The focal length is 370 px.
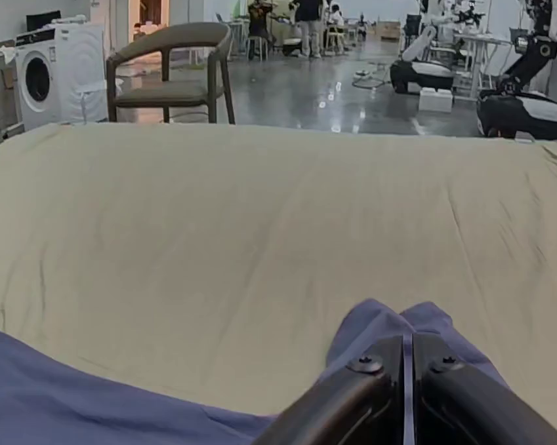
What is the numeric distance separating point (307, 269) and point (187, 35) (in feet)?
6.286

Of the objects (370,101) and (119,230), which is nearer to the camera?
(119,230)

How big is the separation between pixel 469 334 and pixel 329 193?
0.357m

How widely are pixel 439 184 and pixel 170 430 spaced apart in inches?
22.73

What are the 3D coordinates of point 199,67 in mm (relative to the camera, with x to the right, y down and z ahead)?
(-1512, -2586, 6203)

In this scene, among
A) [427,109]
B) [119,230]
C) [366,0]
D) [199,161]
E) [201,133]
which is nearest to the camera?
[119,230]

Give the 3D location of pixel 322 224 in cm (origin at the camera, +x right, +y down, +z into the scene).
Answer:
(6.3, 0.3, 54.3)

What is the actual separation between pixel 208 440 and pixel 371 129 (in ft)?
8.689

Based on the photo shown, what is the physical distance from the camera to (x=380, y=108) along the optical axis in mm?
3271

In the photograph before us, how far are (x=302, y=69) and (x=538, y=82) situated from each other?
136.46 inches

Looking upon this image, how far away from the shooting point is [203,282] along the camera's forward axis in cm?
44.8

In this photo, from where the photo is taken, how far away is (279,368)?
1.088 ft

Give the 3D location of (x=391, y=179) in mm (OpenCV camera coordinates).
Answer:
(208, -78, 665)

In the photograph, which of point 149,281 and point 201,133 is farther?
point 201,133

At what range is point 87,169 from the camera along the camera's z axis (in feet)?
2.607

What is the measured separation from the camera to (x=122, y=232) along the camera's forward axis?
21.93 inches

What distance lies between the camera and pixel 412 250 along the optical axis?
46.7 centimetres

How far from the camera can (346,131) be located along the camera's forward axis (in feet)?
8.671

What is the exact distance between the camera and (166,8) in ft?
22.835

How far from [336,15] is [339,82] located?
10.342 feet

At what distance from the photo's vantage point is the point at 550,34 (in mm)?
1721

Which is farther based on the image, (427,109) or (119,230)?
(427,109)

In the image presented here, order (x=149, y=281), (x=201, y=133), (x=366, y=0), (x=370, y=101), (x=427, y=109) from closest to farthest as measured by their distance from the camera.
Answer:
1. (x=149, y=281)
2. (x=201, y=133)
3. (x=427, y=109)
4. (x=370, y=101)
5. (x=366, y=0)
